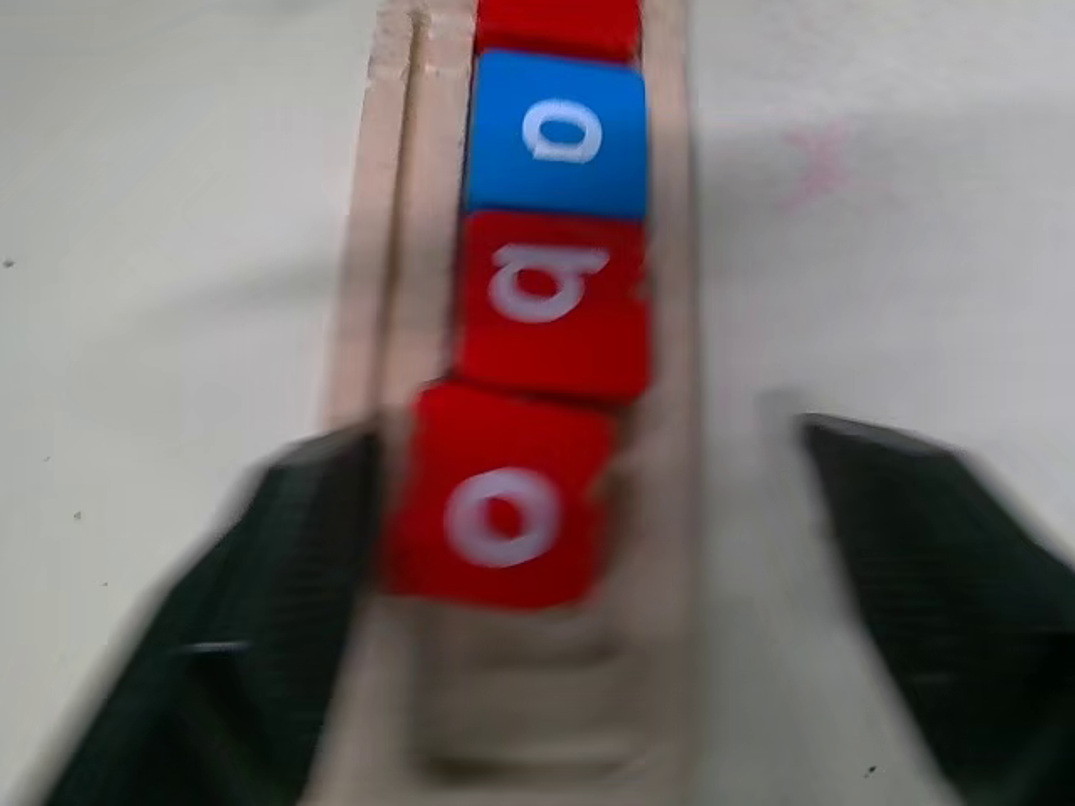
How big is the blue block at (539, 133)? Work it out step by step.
Real span ≈ 3.1 cm
Edges: (471, 130), (645, 139)
Span in the image = √((645 − 471)² + (139 − 130)²) = 174 px
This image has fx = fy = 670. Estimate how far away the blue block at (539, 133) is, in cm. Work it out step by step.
Distance = focal length × real span / span in the image = 670 × 3.1 / 174 = 11.9 cm
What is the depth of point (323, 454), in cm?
8.4
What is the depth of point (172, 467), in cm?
11.7
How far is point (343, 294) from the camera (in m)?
0.120
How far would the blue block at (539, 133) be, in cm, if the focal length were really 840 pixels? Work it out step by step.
Distance = focal length × real span / span in the image = 840 × 3.1 / 174 = 15.0 cm
